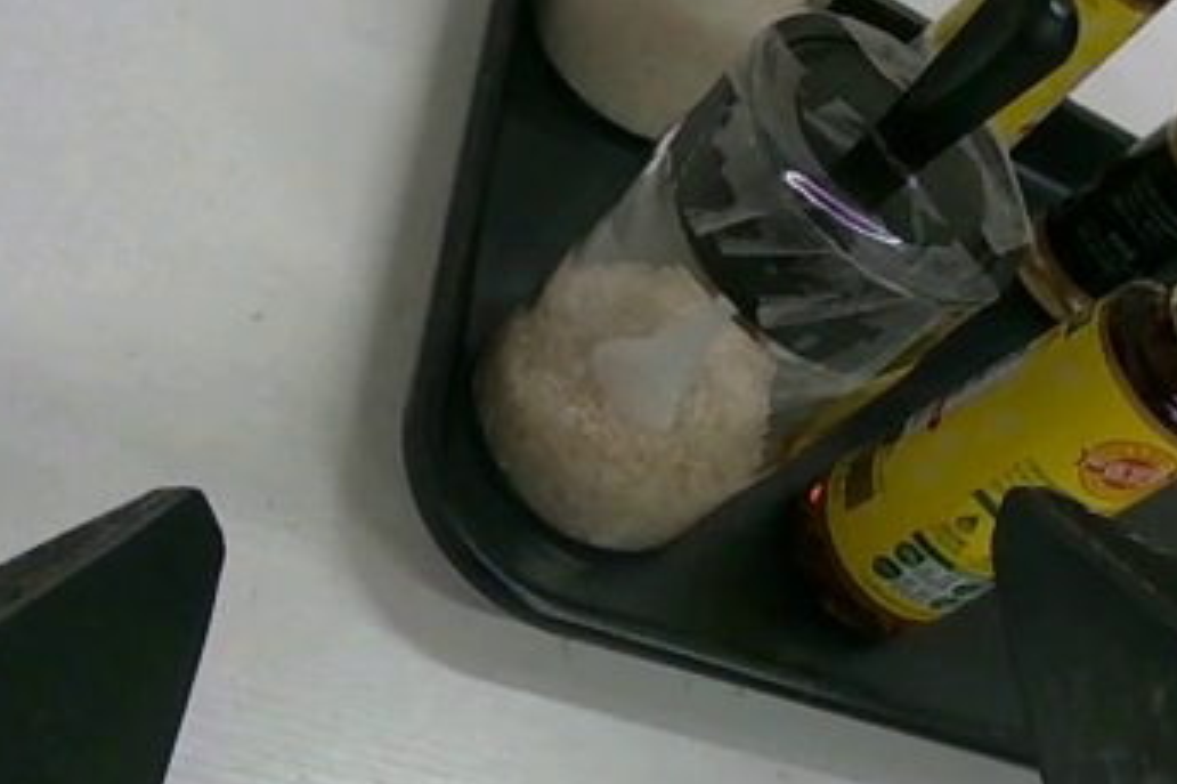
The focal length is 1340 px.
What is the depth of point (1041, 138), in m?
0.456
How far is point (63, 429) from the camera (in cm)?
24.6
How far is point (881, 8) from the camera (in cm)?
41.6
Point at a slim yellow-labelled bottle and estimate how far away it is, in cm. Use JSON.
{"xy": [1141, 388], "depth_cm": 24.8}
